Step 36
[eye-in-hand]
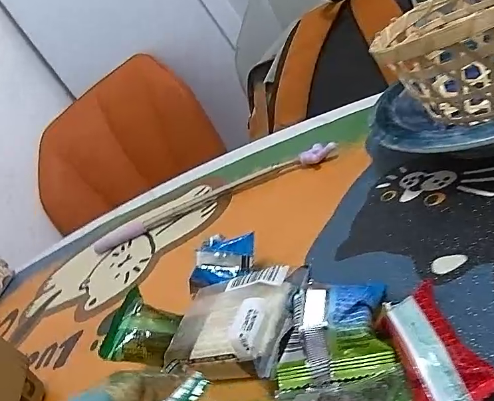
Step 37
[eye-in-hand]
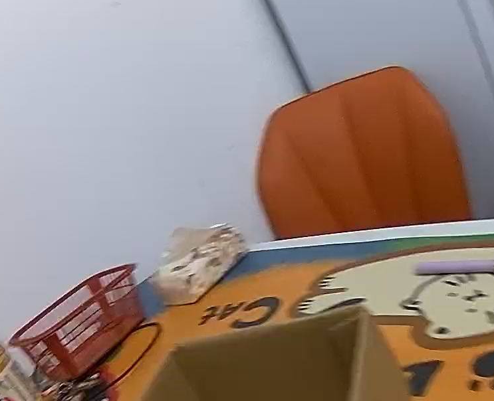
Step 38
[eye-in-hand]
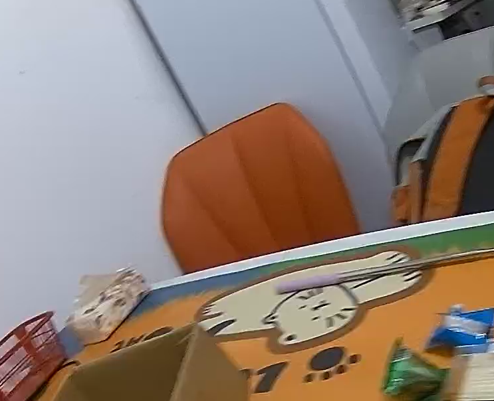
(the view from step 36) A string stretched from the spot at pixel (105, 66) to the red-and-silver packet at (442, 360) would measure 1240 mm.
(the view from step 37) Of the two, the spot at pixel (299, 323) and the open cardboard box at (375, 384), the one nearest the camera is the open cardboard box at (375, 384).
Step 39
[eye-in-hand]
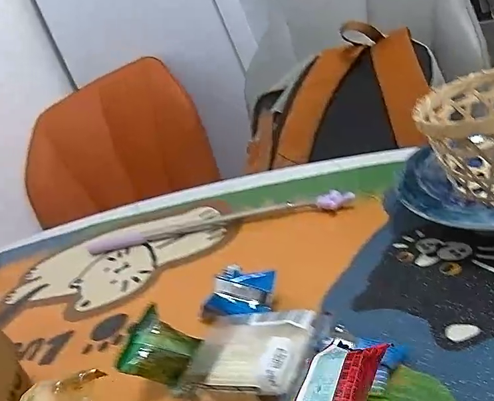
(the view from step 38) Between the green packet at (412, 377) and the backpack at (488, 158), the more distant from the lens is the backpack.
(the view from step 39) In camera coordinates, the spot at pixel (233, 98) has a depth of 1187 mm.
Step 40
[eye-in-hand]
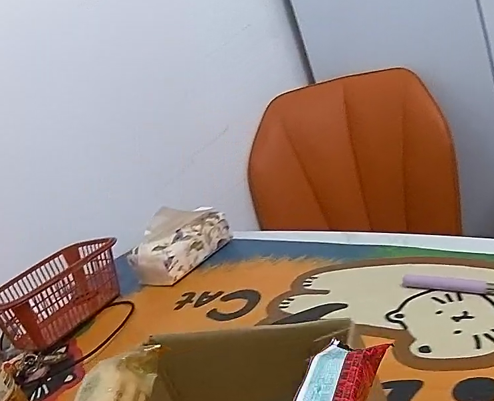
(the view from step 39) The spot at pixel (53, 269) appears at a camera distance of 576 mm.
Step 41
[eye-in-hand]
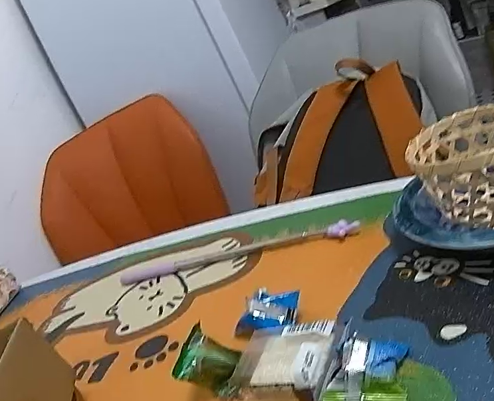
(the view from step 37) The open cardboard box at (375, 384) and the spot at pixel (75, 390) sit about 496 mm from each other.
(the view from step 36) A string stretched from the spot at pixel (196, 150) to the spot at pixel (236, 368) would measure 926 mm.
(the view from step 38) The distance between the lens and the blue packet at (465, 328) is 338 mm.
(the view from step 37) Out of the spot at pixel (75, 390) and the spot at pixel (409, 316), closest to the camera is the spot at pixel (409, 316).
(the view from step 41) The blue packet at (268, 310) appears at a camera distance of 371 mm.
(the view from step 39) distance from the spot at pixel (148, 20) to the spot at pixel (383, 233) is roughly 995 mm
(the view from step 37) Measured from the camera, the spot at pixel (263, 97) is 1253 mm away.
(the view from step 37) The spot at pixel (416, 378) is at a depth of 353 mm.
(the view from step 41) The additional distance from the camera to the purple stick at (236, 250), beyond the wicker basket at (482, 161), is 222 mm.
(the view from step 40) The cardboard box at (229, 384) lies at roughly 331 mm from the camera.
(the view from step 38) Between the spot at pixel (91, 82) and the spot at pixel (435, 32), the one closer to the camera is the spot at pixel (91, 82).
